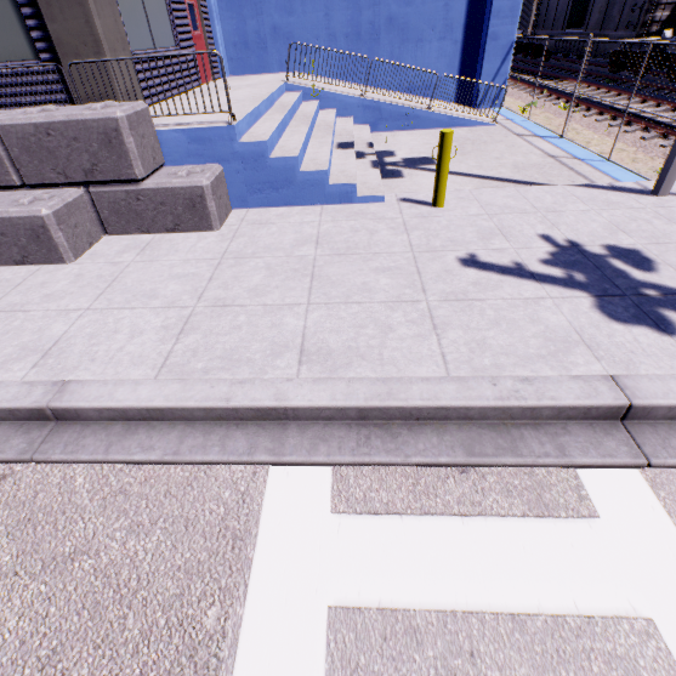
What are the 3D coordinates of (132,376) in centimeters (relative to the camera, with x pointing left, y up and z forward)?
(200, -37, 369)

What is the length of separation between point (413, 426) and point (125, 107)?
6.00 metres

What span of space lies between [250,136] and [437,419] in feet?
19.5

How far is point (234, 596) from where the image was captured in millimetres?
2471

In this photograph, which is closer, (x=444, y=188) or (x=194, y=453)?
(x=194, y=453)

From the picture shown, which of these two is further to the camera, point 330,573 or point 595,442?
point 595,442

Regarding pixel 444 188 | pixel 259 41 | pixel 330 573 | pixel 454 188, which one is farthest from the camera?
pixel 259 41

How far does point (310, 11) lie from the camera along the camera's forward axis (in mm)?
12978

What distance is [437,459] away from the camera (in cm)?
312

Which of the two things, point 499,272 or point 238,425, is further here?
point 499,272

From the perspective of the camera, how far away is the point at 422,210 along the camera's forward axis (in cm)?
668

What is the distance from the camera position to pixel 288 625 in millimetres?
2347

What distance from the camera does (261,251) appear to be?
571 cm

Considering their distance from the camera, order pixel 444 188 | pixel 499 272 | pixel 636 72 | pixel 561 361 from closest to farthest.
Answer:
1. pixel 561 361
2. pixel 499 272
3. pixel 444 188
4. pixel 636 72

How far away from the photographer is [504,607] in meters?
2.41

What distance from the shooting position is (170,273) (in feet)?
17.4

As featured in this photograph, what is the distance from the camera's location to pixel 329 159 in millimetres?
7282

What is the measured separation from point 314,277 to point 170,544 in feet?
11.0

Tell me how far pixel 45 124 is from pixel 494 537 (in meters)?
7.40

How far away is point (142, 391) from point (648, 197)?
8.16 m

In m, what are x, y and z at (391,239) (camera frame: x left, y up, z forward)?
(-0.79, 1.48, 5.83)

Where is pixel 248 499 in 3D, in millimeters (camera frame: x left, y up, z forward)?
(694, -1234, 2974)

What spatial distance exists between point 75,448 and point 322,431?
7.05 feet
